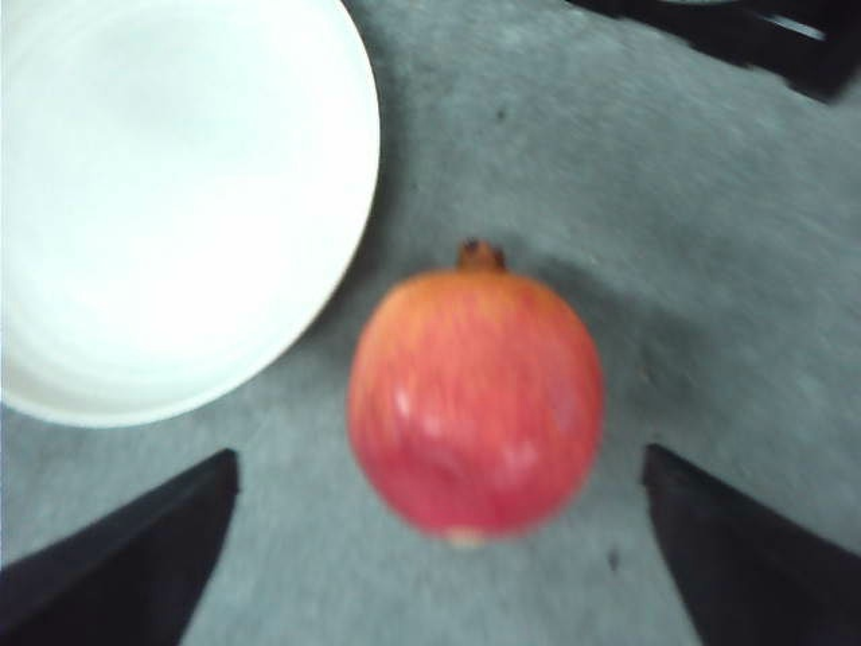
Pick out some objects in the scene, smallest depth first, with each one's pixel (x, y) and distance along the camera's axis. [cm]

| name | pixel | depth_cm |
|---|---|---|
| red pomegranate | [476, 392] | 15.1 |
| black plastic object | [815, 45] | 20.2 |
| white plate | [187, 185] | 25.2 |

